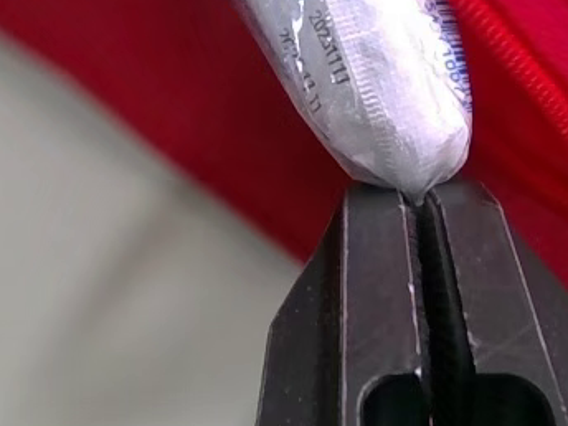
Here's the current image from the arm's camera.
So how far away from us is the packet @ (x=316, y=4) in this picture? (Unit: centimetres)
7.8cm
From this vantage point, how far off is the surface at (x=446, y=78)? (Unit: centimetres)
7.9cm
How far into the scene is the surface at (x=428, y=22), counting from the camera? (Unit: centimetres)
7.9cm
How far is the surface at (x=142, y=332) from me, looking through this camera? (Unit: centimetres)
10.4cm
